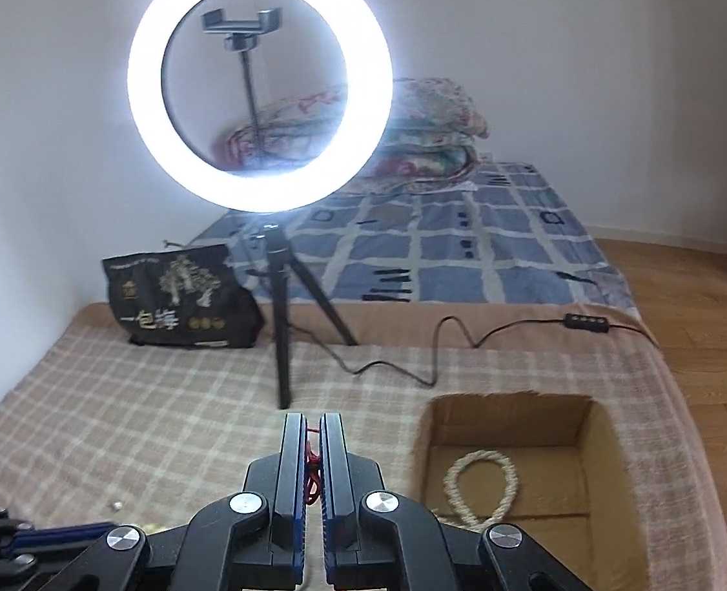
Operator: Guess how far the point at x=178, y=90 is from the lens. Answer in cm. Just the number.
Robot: 90.4
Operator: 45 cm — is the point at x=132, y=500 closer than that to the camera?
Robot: Yes
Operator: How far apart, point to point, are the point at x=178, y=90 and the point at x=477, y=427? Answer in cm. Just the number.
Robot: 107.2
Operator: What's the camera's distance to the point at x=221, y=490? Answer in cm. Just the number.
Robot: 33.1
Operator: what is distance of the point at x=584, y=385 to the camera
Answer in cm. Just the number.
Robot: 40.4
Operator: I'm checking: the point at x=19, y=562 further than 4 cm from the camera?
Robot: Yes
